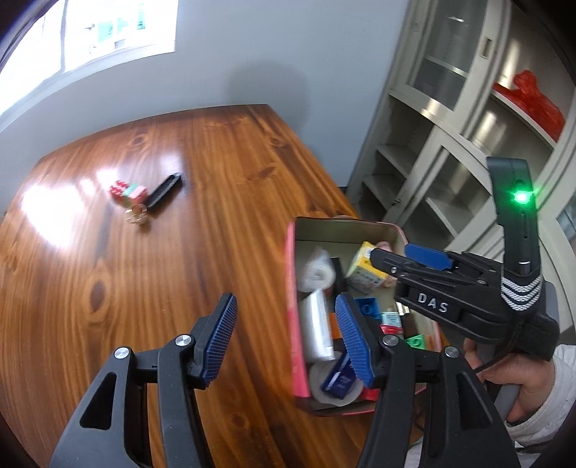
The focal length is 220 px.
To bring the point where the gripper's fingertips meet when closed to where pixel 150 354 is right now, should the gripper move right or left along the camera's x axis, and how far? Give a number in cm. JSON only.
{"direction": "left", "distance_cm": 5.4}

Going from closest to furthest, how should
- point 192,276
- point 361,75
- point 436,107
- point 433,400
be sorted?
1. point 433,400
2. point 192,276
3. point 436,107
4. point 361,75

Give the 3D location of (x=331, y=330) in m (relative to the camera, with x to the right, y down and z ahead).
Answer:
(0.048, 0.093, 0.213)

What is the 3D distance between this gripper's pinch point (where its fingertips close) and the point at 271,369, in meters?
0.146

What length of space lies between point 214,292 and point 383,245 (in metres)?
0.261

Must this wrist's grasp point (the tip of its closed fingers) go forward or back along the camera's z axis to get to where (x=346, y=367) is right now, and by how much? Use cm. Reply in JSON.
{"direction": "forward", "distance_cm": 6.4}

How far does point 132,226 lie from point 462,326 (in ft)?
1.376

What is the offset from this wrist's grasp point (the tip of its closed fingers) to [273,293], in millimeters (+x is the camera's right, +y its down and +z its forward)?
(-15, 34, 152)

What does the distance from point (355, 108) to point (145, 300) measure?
43.78 inches

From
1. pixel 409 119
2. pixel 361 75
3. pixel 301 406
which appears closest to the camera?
pixel 301 406

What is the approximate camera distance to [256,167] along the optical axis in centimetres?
44.3

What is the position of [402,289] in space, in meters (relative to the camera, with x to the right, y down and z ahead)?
(0.075, 0.031, 0.125)

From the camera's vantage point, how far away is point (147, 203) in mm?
318

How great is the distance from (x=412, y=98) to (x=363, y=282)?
94.0cm

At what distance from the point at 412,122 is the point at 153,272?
140.9cm

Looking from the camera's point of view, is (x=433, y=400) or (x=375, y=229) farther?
(x=375, y=229)

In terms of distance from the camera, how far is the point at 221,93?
26.34 inches

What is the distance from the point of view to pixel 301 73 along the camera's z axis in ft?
2.291

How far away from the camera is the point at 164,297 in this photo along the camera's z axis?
0.251m

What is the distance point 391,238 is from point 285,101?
2.466 feet

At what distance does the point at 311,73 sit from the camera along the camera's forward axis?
2.317ft

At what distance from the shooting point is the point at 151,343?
21.2 centimetres

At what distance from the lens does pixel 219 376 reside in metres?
0.207

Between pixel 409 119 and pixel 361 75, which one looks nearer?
pixel 361 75

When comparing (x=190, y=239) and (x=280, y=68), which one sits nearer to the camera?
(x=190, y=239)

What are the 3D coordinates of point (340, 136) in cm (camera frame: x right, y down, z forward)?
(28.6, -53.7, 102.9)

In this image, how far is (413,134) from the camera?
1103 mm
